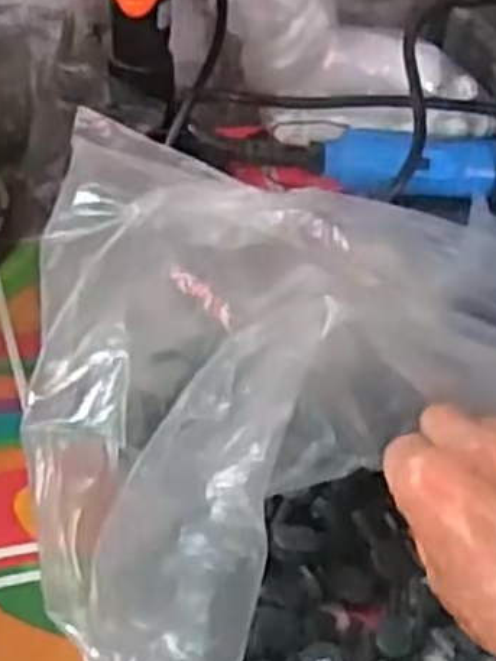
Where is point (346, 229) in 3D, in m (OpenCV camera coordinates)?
(0.044, -0.044, 0.443)

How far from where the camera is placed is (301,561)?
38.6 cm

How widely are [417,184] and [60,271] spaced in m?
0.196

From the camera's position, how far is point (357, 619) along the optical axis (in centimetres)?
37.9

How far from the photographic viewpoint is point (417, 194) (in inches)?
20.72

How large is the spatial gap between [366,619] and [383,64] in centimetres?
34.5

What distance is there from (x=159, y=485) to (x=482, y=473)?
0.400 feet

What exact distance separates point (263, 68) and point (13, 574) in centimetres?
34.4

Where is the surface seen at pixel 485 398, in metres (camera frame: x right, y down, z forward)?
(0.096, 0.027, 0.395)

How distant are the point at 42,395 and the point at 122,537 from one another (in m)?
0.075

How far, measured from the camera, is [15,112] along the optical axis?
0.623m

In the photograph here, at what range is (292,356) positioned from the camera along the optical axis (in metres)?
0.381

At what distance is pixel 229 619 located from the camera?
343 millimetres

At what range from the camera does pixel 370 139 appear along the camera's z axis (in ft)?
1.912

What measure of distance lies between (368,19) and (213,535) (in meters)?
0.438

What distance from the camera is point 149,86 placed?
0.598 m

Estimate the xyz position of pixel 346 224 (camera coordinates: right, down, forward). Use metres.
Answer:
(0.044, -0.046, 0.444)

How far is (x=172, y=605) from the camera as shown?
352 mm
